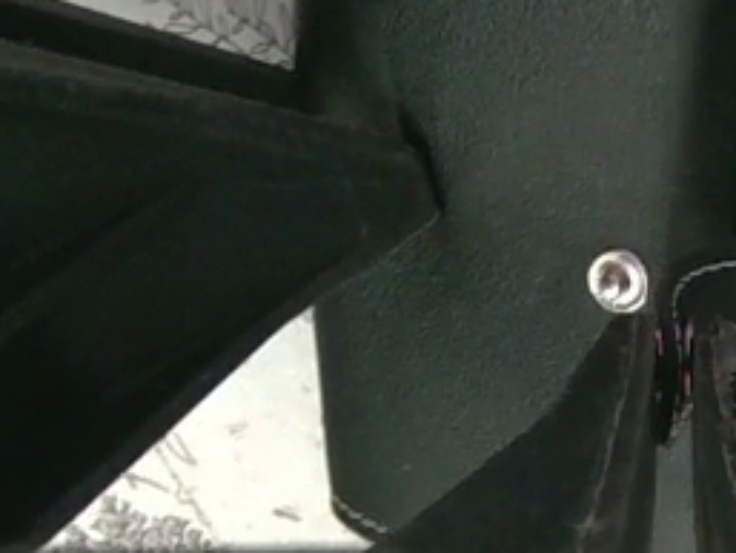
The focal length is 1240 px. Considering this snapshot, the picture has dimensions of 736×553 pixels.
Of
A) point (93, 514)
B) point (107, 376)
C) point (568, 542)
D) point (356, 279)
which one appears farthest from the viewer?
point (93, 514)

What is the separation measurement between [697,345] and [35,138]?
0.080 m

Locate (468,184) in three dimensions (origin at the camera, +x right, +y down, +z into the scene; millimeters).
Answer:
(14, -13, 173)

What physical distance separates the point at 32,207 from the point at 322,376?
6.6 cm

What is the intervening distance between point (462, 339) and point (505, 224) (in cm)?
2.0

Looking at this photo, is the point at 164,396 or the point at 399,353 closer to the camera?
the point at 164,396

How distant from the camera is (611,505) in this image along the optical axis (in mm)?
97

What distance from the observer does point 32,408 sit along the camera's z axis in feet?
0.522

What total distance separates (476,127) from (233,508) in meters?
0.109

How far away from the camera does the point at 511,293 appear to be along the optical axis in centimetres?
17.6

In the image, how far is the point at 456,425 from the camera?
189 mm

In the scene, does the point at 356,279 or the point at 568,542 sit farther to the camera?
the point at 356,279

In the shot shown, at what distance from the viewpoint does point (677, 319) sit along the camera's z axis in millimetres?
158

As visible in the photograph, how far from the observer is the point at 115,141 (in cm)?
15.2

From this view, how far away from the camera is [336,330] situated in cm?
19.5

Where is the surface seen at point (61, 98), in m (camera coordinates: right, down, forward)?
(-0.032, -0.019, 0.144)

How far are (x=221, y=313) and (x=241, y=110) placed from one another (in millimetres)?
27

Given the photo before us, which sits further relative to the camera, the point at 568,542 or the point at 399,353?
the point at 399,353

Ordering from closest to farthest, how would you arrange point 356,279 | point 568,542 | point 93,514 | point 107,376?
1. point 568,542
2. point 107,376
3. point 356,279
4. point 93,514

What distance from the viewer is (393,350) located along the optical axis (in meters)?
0.190

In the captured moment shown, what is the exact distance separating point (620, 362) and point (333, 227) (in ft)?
0.185

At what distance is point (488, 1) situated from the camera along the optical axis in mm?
160

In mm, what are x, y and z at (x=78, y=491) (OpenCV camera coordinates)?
(-32, 25, 157)
